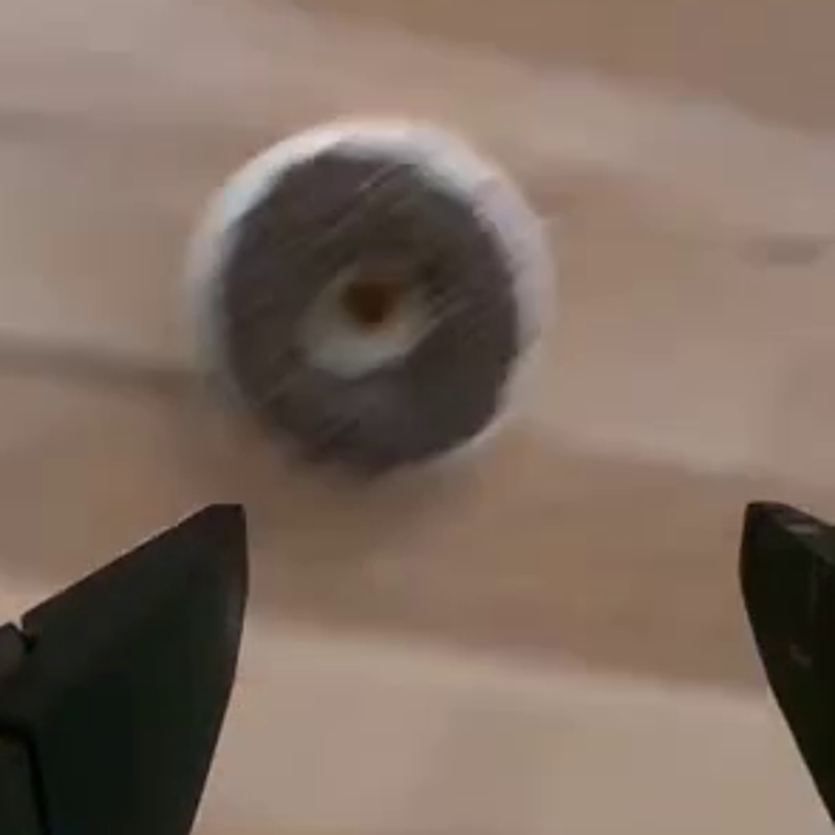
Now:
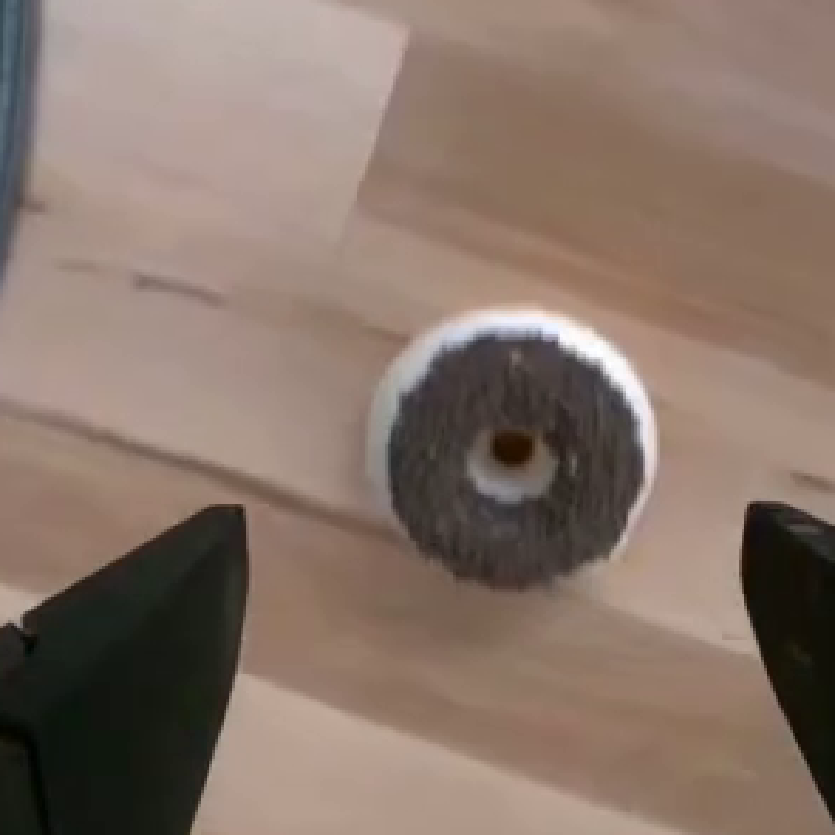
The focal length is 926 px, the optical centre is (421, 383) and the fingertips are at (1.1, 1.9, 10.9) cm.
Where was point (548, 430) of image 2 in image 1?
[416, 279]
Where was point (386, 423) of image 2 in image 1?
[208, 278]
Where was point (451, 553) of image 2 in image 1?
[305, 426]
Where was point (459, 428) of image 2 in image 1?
[302, 283]
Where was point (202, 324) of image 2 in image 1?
out of view
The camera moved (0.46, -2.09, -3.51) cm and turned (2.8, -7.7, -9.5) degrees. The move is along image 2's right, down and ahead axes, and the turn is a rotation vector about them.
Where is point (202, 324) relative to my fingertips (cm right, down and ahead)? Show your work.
In image 1: out of view, so can't triangulate
Depth ≈ 17.5 cm
Right of the camera = (x − centre x) × depth ÷ focal length = (202 − 421) × 17.5 ÷ 926 = -4.1 cm
Down from the camera = (y − centre y) × depth ÷ focal length = (324 − 383) × 17.5 ÷ 926 = -1.1 cm
From the fingertips = (right, down, depth) − fingertips = (-4.1, -1.1, 17.5) − (1.1, 1.9, 10.9) = (-5.2, -3.0, 6.6) cm
Would closing now pinch that exact spot? no
